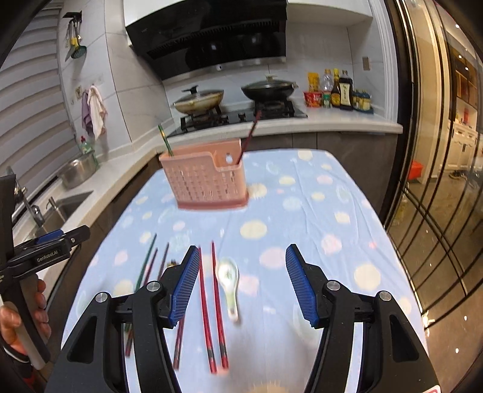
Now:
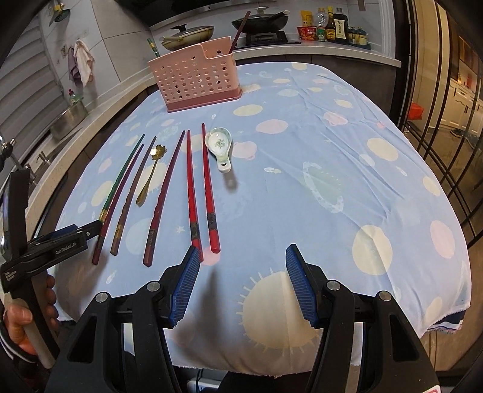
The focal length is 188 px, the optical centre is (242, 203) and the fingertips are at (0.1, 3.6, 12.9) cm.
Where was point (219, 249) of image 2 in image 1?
[228, 368]
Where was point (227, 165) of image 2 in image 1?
[234, 313]
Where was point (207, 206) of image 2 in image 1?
[219, 337]
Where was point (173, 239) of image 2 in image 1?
[194, 357]
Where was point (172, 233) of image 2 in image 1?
[193, 352]
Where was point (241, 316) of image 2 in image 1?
out of view
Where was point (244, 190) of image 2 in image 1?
[247, 325]
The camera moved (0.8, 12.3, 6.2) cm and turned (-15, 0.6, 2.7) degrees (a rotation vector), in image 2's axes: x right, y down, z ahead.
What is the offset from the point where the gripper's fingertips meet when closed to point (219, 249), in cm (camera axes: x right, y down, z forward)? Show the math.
Match in image 1: (228, 368)
Lens distortion: too large to triangulate
Depth by eye ≈ 15.8 cm
Right of the camera ≈ -2.1 cm
Down from the camera ≈ 4.0 cm
Offset = (right, down, depth) - fingertips = (-2.1, 4.0, 15.8) - (0.1, 3.6, 12.9) = (-2.2, 0.4, 2.9) cm
Is that point where the fingertips would close? no
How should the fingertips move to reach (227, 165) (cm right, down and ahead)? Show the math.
Match in image 1: (234, 313)
Lens distortion: too large to triangulate
Depth by eye ≈ 18.1 cm
Right of the camera = (x - centre x) × depth / focal length = (227 - 242) × 18.1 / 188 = -1.4 cm
Down from the camera = (y - centre y) × depth / focal length = (165 - 203) × 18.1 / 188 = -3.7 cm
Offset = (right, down, depth) - fingertips = (-1.4, -3.7, 18.1) - (0.1, 3.6, 12.9) = (-1.5, -7.3, 5.2) cm
Is that point where the fingertips would close? no
